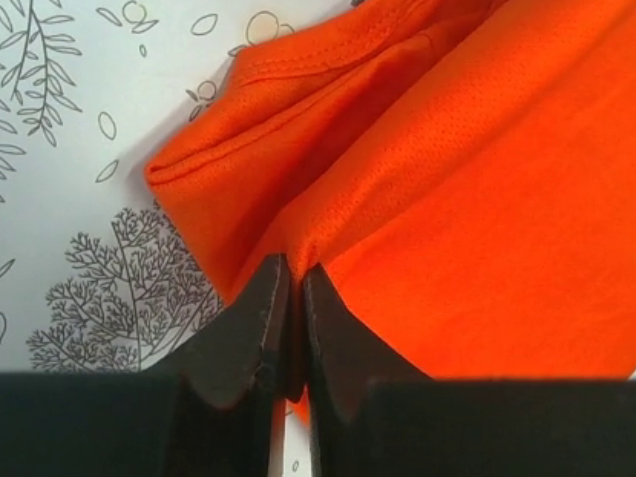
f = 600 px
### In this picture, how far from the camera is the point at (360, 381)? Tell me briefly.
It's about 7.8 cm away.

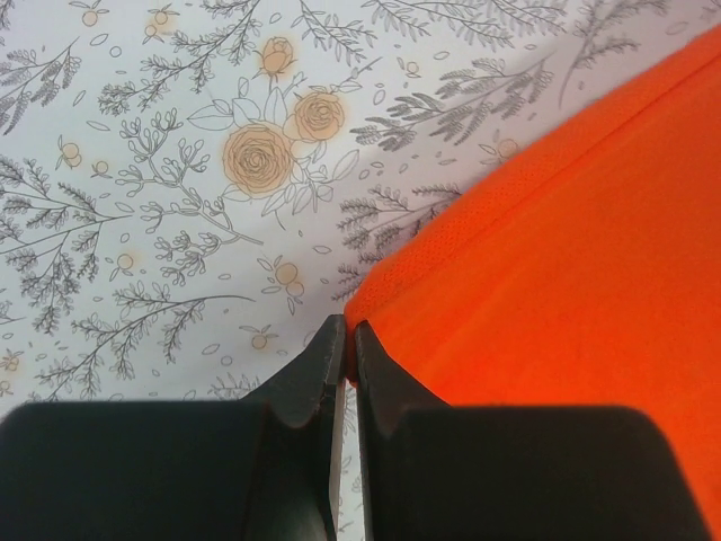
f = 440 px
### In this picture, how far from the camera is the point at (661, 63)? Tell me briefly.
It's about 22.9 cm away.

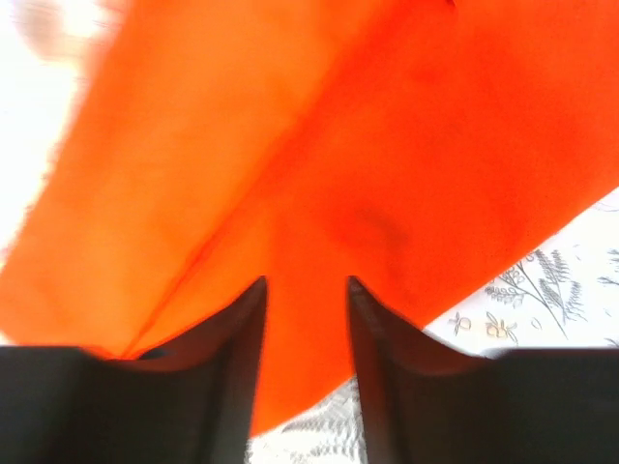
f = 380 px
### In this picture, how far from the camera is the point at (427, 360)? Tell me briefly.
It's about 7.1 cm away.

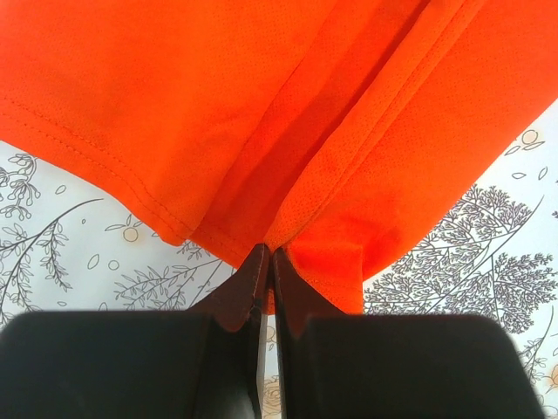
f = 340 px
### In this picture, how far from the camera is the point at (432, 180)? Tell me briefly.
It's about 16.9 cm away.

